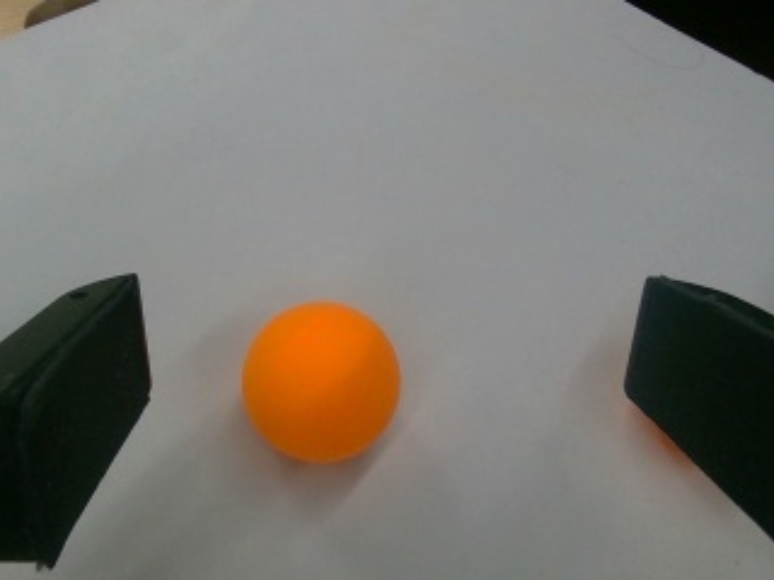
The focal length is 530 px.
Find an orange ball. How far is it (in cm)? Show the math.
Position in the image: (322, 366)
Edge pixels: (243, 381), (400, 381)
Apparent size = 400 - 243 = 157 px
Physical size ≈ 3.8 cm
Distance = focal length × physical size / apparent size = 530 × 3.8 / 157 = 12.8 cm
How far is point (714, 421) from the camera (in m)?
0.080
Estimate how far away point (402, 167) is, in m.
0.207
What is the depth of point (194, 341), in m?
0.155
